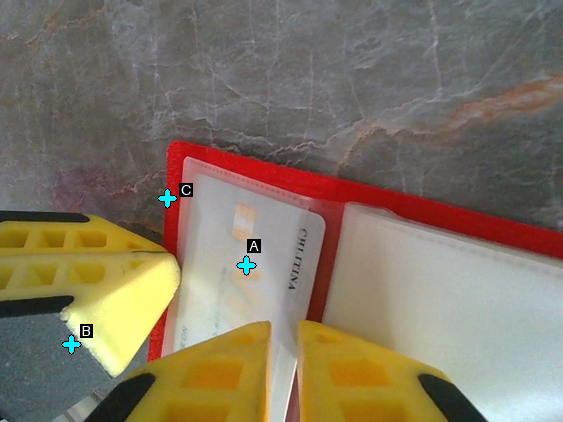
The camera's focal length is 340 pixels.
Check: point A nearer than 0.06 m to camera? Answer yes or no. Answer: no
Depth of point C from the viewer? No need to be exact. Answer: about 0.13 m
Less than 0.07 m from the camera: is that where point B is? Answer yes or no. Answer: no
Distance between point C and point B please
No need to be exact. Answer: about 0.06 m
